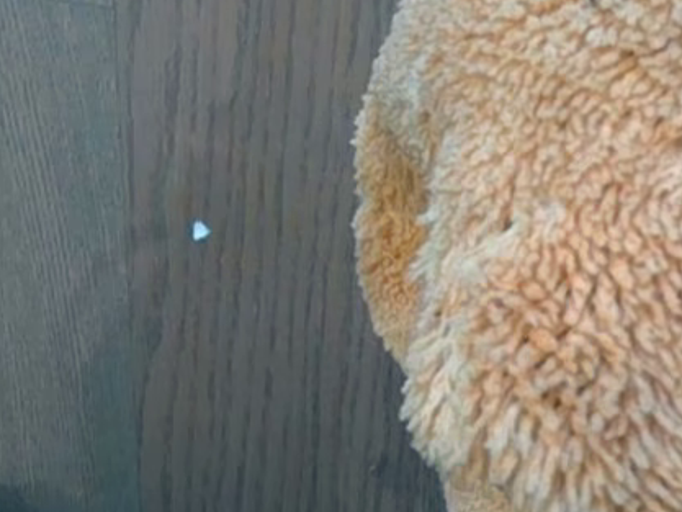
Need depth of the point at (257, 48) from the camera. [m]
0.426 meters
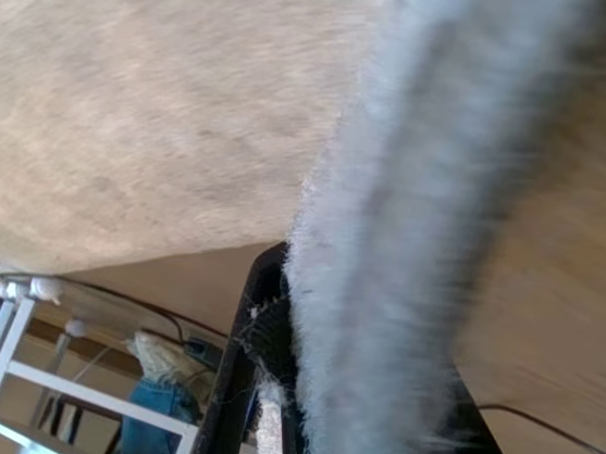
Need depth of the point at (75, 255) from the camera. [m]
0.843 meters
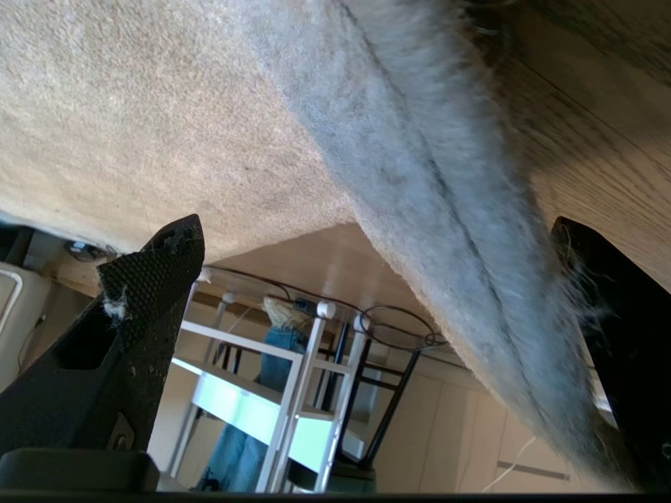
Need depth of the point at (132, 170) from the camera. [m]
0.490 meters
